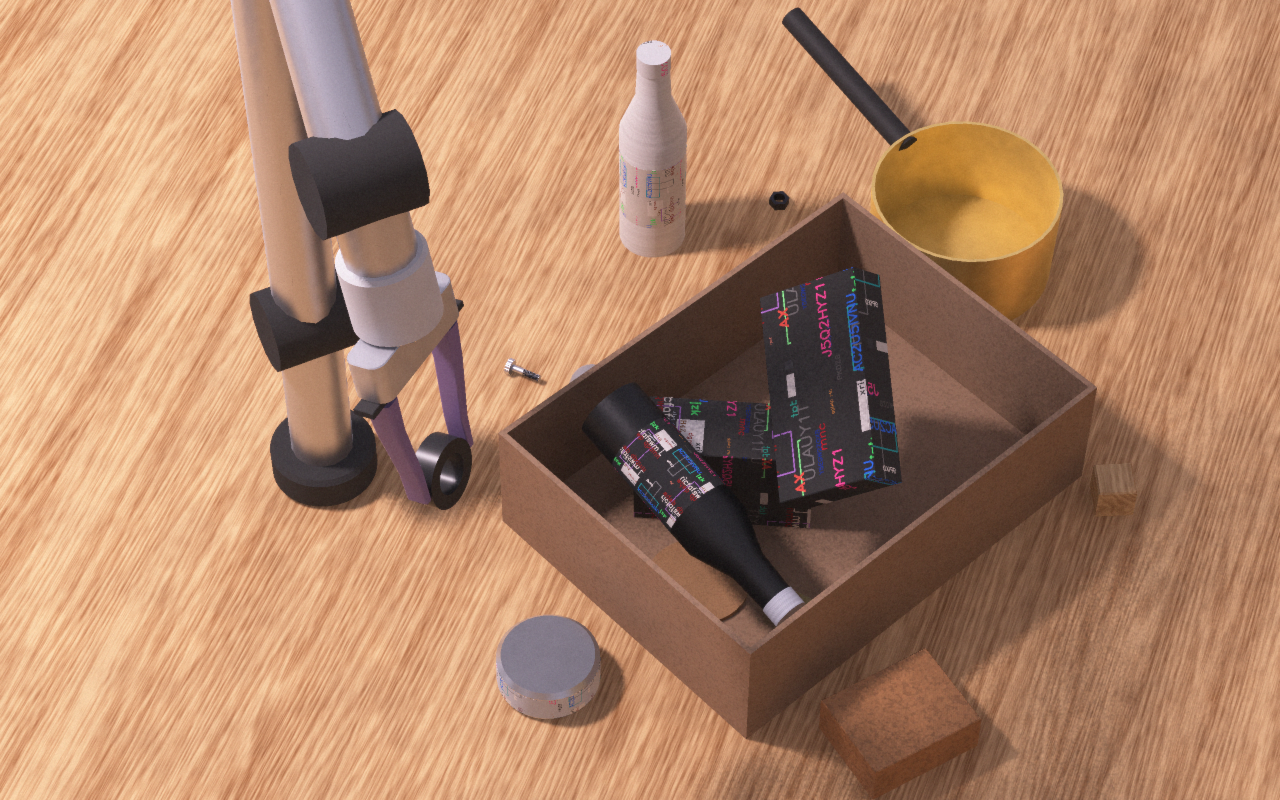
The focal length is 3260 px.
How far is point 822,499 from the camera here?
2.67 meters

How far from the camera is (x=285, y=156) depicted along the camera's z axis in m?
2.48

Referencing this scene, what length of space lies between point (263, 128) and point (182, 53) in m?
0.70

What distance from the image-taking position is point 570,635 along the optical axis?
265.9cm

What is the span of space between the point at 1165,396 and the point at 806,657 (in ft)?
1.50

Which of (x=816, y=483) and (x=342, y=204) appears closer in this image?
(x=342, y=204)

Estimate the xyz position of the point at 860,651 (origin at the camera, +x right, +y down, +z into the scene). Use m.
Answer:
(0.182, 0.208, 2.693)

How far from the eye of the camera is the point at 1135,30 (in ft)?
10.35

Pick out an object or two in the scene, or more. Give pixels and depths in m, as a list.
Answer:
- pot (957, 190): 3.008 m
- nut (779, 196): 3.009 m

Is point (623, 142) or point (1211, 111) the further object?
point (1211, 111)

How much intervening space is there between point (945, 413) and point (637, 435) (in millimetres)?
337

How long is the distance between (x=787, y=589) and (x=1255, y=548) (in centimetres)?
42.8

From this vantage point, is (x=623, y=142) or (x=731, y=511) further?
(x=623, y=142)

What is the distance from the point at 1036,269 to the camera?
2.89 metres

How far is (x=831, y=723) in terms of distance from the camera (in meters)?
2.61

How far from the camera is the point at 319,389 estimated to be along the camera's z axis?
8.829 feet

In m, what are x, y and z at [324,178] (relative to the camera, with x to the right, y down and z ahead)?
(-0.208, -0.146, 2.155)

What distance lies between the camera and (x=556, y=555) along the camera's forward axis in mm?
2729
